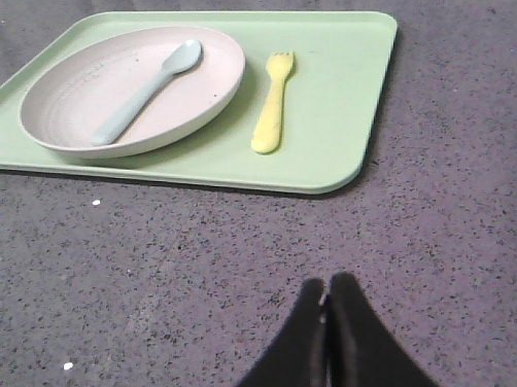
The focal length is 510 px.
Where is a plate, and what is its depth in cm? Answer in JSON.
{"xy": [76, 95], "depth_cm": 48.2}
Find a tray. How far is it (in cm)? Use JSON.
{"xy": [342, 48], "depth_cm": 50.5}
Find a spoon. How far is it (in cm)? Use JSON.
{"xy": [186, 55], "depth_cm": 50.1}
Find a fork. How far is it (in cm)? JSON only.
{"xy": [266, 136], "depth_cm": 40.7}
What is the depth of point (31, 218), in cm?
37.5
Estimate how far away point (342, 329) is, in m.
0.088
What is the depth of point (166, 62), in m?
0.501
